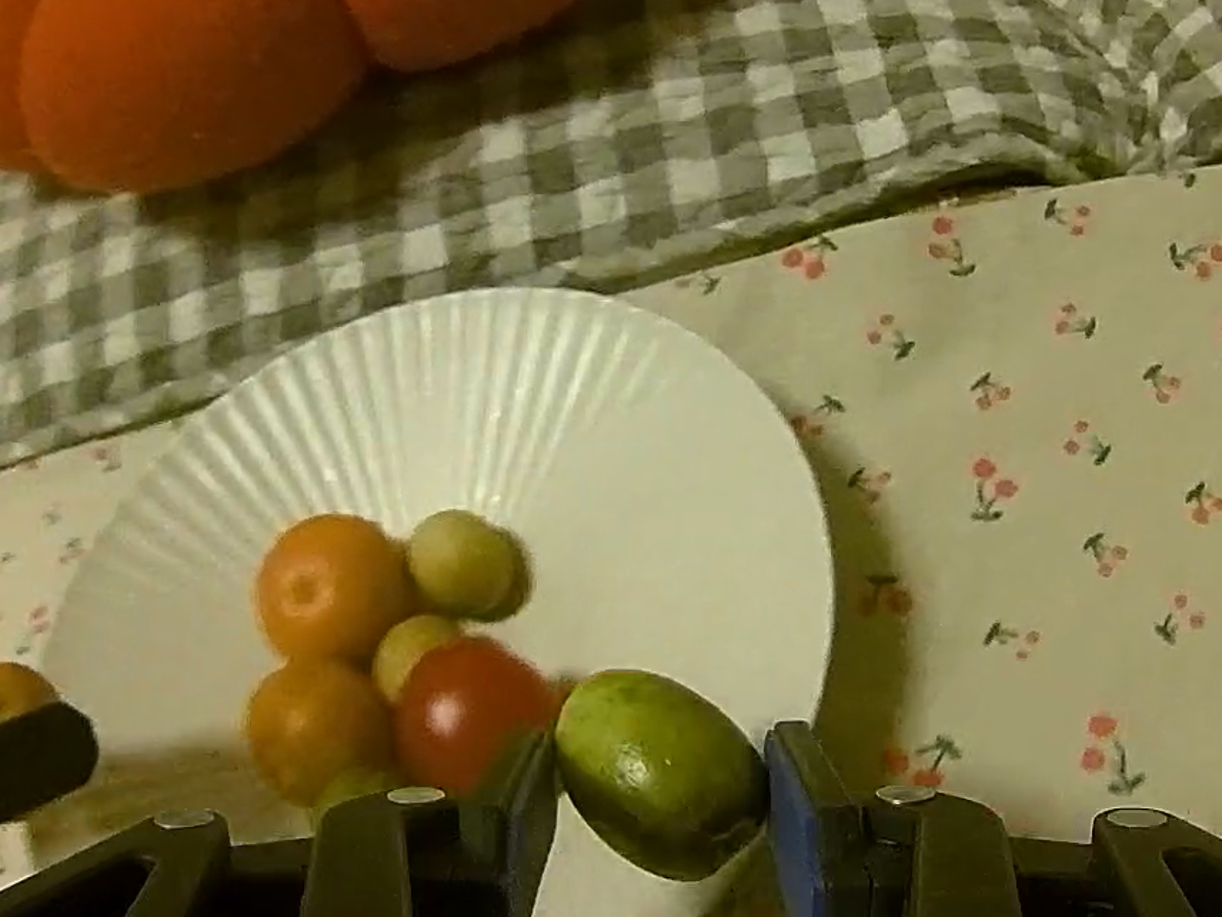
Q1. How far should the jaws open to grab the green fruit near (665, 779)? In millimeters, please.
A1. Something like 31 millimeters.

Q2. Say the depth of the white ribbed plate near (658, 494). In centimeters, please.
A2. Approximately 26.2 centimeters.

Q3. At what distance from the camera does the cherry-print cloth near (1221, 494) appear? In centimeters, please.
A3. Estimated at 24.7 centimeters.

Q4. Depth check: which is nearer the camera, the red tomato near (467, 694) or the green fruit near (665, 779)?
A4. The nearer one is the green fruit.

